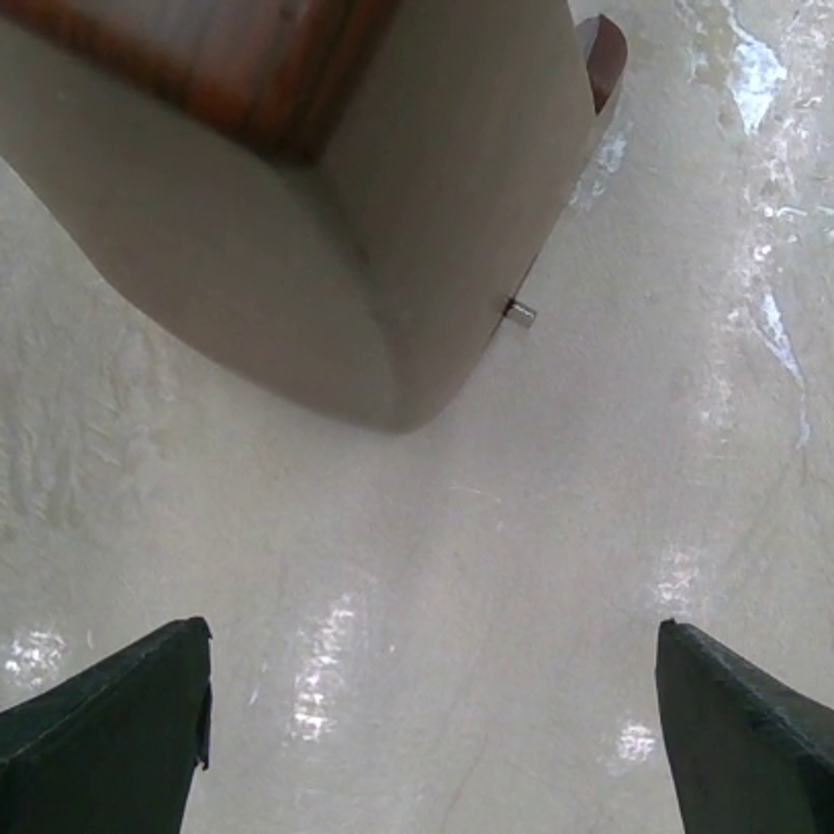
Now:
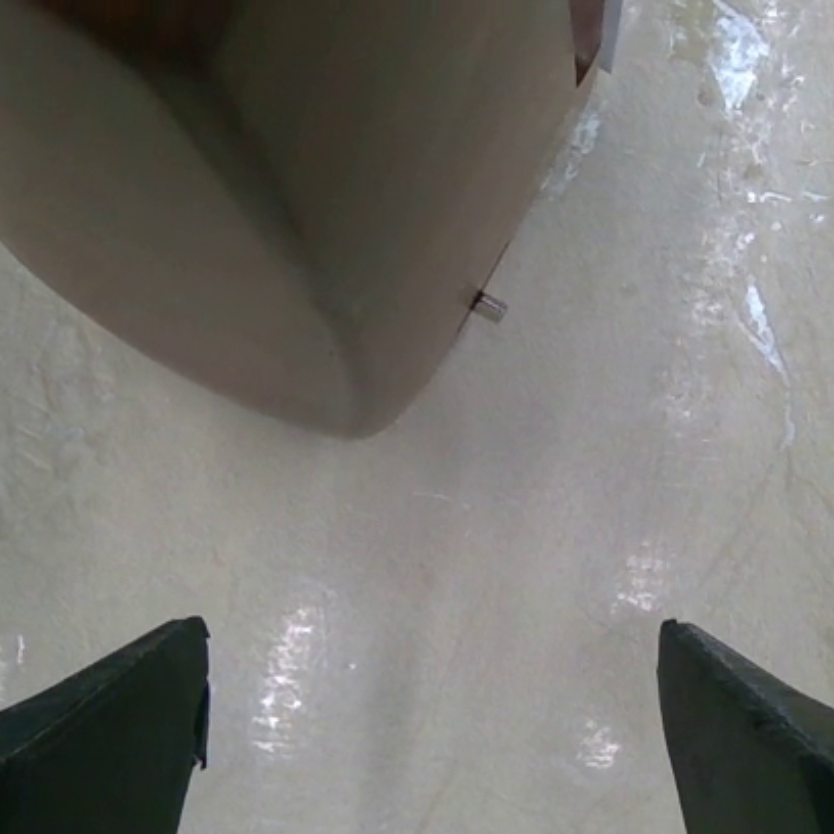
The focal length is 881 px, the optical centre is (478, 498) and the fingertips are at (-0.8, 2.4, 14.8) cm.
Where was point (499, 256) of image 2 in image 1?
[529, 267]
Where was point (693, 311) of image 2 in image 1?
[713, 319]
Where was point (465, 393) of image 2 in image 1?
[497, 394]
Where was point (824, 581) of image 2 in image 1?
out of view
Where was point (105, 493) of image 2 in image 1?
[167, 485]
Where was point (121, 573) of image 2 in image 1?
[181, 559]
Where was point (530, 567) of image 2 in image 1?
[557, 557]
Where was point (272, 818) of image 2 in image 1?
[316, 788]
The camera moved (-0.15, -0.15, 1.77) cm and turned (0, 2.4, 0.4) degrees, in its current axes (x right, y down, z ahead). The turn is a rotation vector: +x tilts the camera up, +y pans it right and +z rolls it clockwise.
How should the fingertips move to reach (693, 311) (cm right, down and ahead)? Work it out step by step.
Match in image 1: (713, 319)
Lens distortion: small
Corrected for the turn = (713, 319) rotated by (0, -2.4, -0.4) degrees = (673, 319)
Parallax in x = 673 − 693 = -20 px
Pixels from centre = 673 − 478 = 195 px
Depth = (focal length × move right − pixels from centre × move ahead) ÷ parallax = (881 × (-0.15) − 195 × 1.77) ÷ (-20) = (-132.15 − 345.15) ÷ (-20) = -477.3 ÷ (-20) = 23.9 cm
Right of the camera = (x − centre x) × depth ÷ focal length = (693 − 478) × 23.9 ÷ 881 = 5.8 cm
Down from the camera = (y − centre y) × depth ÷ focal length = (311 − 498) × 23.9 ÷ 881 = -5.1 cm
Offset = (right, down, depth) − fingertips = (5.8, -5.1, 23.9) − (-0.8, 2.4, 14.8) = (6.6, -7.5, 9.1) cm
Is that point where the fingertips would close? no
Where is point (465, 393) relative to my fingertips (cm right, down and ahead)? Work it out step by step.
Match in image 1: (497, 394)
Lens distortion: small
Corrected for the turn = (497, 394) rotated by (0, -2.4, -0.4) degrees = (459, 394)
Parallax in x = 459 − 465 = -6 px, too small to triangulate
Depth by eye ≈ 23.3 cm
Right of the camera = (x − centre x) × depth ÷ focal length = (465 − 478) × 23.3 ÷ 881 = -0.3 cm
Down from the camera = (y − centre y) × depth ÷ focal length = (393 − 498) × 23.3 ÷ 881 = -2.8 cm
Offset = (right, down, depth) − fingertips = (-0.3, -2.8, 23.3) − (-0.8, 2.4, 14.8) = (0.5, -5.2, 8.5) cm
Is that point where the fingertips would close? no
